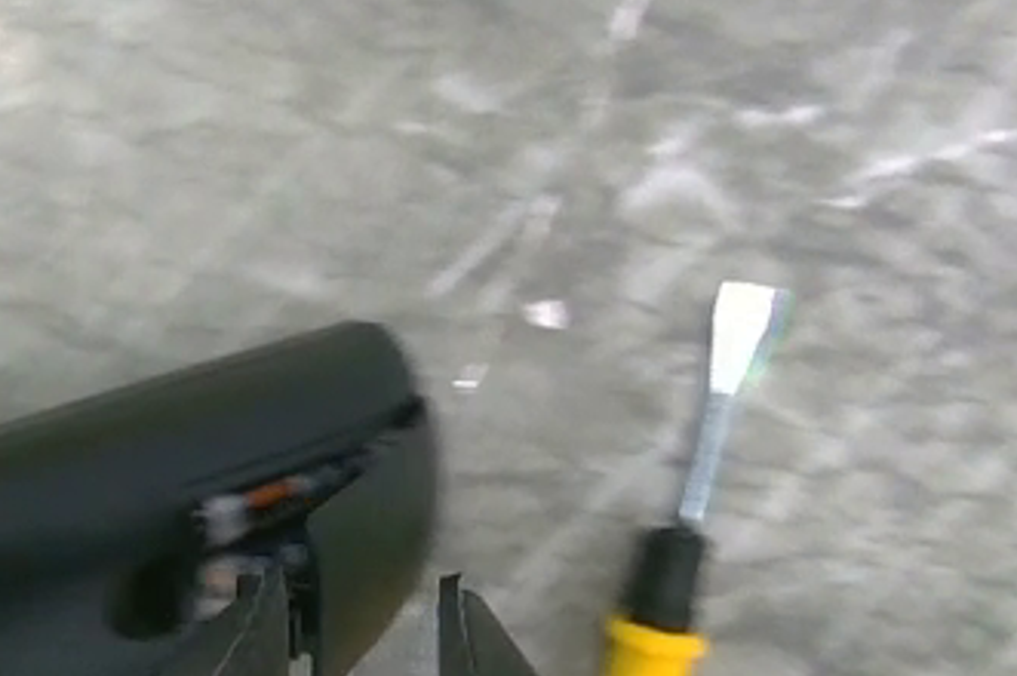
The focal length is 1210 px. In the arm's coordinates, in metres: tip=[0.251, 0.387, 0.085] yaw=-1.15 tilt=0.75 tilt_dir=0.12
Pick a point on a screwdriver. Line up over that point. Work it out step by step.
Screwdriver: pixel (655, 634)
Where the gripper would land: (315, 565)
Error right in the picture ≈ 0.072 m
Error up in the picture ≈ -0.027 m
Picture right, in the arm's axes = (cos(yaw), sin(yaw)) = (cos(-1.15), sin(-1.15)) = (0.408, -0.913)
Picture up, in the arm's axes = (-sin(yaw), cos(yaw)) = (0.913, 0.408)
Move = error right × picture right + error up × picture up = 0.072 × (0.408, -0.913) + (-0.027) × (0.913, 0.408) = (0.005, -0.077) m
Goal = tip + move = (0.251, 0.387) + (0.005, -0.077) = (0.256, 0.310) m
Length of the move = √(0.005² + (-0.077)²) = 0.077 m
Lined up before moving (within 0.02 m)? 0.077 ≥ 0.02, so no
